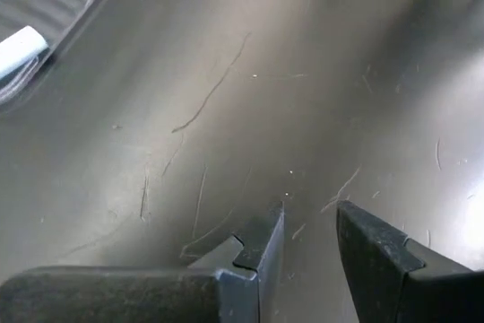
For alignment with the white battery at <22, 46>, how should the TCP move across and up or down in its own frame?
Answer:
It's 0.132 m left and 0.061 m up in the gripper's frame.
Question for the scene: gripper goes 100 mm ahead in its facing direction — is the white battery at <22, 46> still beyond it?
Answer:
no
